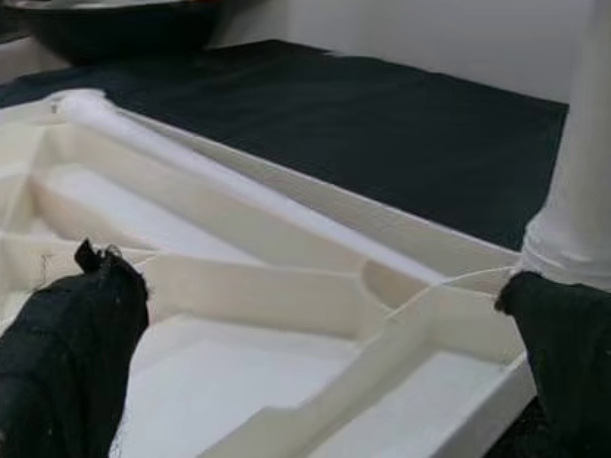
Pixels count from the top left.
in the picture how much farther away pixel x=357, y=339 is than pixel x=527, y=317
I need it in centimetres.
about 17.2 cm

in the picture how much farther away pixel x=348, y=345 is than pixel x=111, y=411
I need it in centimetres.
about 18.6 cm

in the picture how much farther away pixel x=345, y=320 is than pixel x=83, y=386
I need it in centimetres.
about 19.8 cm

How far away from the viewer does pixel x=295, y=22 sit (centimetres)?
about 96.0 cm

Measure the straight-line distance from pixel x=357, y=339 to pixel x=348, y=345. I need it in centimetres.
about 0.5 cm

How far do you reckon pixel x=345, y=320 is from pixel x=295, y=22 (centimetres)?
about 78.2 cm

